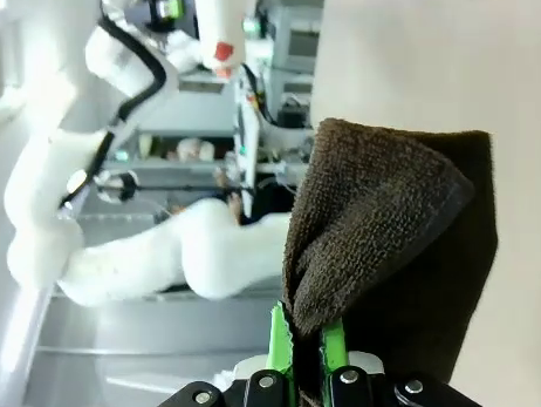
Looking at this photo, what's the depth of pixel column 271, row 155?
2.48 metres.
How far away does pixel column 360, row 46 sit from the point where this was shot?
0.60 metres.
Depth reading at pixel column 536, row 297?
0.26 metres.
Guess how far pixel column 5, row 63 is from the lens.
2.58 metres.
the depth at pixel column 210, row 46?
0.39 metres.
Work out how far pixel column 303, row 134 is from the camera's viewpoint.
2.31 metres.
Estimate the distance from the camera to pixel column 86, row 347.
2.97 metres.
